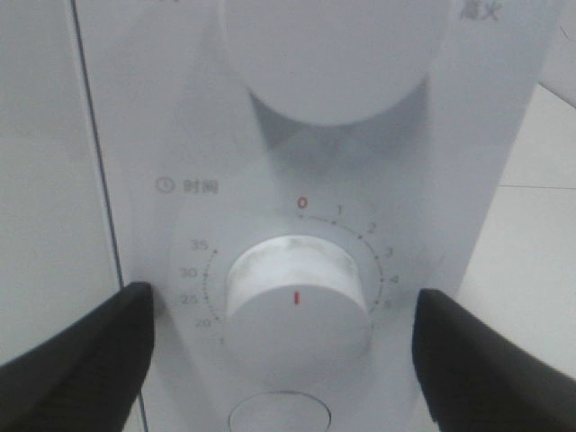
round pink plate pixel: no round pink plate in view
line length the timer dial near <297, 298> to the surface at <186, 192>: 0.03 metres
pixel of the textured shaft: no textured shaft in this image
